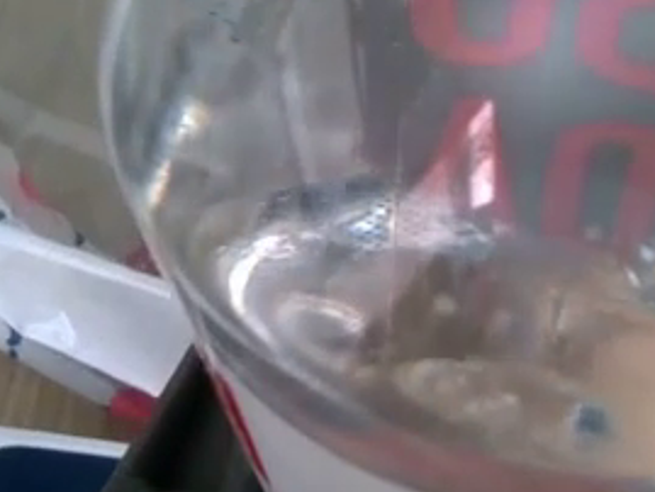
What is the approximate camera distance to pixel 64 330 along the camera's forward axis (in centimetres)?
16.7

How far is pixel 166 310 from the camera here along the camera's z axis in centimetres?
17.0

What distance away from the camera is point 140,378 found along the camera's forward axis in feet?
0.565

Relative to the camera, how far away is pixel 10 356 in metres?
0.216

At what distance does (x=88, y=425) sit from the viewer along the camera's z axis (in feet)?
0.723
